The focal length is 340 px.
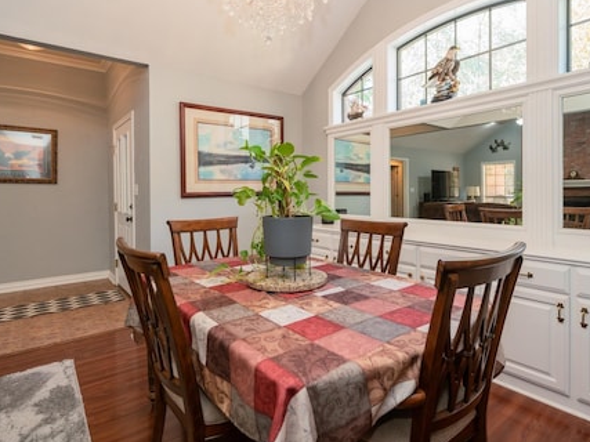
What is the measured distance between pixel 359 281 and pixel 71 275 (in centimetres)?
450

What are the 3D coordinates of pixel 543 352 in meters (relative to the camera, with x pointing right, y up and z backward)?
(1.44, -0.75, -1.97)

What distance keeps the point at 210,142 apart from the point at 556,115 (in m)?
2.89

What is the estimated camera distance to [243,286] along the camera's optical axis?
1.59 m

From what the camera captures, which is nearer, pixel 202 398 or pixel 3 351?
pixel 202 398

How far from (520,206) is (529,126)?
547 millimetres

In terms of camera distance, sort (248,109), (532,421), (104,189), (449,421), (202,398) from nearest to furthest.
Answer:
(449,421)
(202,398)
(532,421)
(248,109)
(104,189)

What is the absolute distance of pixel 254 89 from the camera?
146 inches

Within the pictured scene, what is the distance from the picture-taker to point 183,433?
6.15ft

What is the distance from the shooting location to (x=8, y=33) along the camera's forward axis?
8.08ft

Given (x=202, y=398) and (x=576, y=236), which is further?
(x=576, y=236)

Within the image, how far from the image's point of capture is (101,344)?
286cm

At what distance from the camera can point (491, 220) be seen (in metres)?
2.48

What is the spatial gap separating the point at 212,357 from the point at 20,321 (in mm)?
3283

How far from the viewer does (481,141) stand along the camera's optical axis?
2.47 metres

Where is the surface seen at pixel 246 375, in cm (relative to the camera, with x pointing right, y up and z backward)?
(-13, -40, -95)

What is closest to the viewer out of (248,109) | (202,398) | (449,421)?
(449,421)

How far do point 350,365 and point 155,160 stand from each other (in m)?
2.85

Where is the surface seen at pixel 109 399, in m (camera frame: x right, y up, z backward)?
(-1.08, -1.04, -2.13)

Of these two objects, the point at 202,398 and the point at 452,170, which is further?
the point at 452,170

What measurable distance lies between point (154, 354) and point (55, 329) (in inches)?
93.7

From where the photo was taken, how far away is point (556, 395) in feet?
6.45

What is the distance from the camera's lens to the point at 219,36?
10.00 feet
